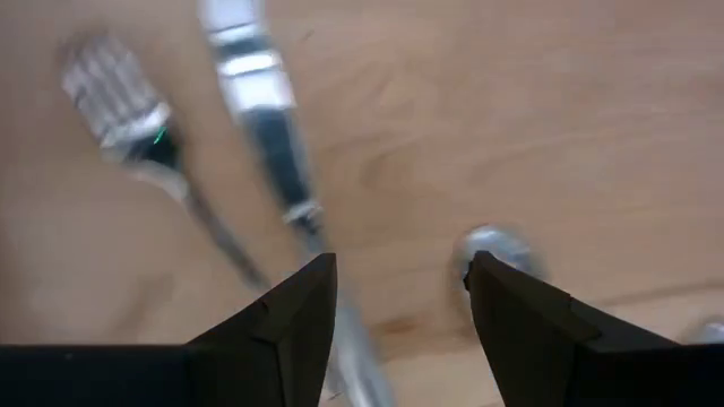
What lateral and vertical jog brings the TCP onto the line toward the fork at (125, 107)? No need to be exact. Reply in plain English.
Shift 92 millimeters left and 45 millimeters up.
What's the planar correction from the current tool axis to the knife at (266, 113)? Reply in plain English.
Shift 47 millimeters left and 42 millimeters up.
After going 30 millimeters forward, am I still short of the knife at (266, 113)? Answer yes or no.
Yes.
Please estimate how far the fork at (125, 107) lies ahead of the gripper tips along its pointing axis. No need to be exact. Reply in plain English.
The fork at (125, 107): 32 millimeters.
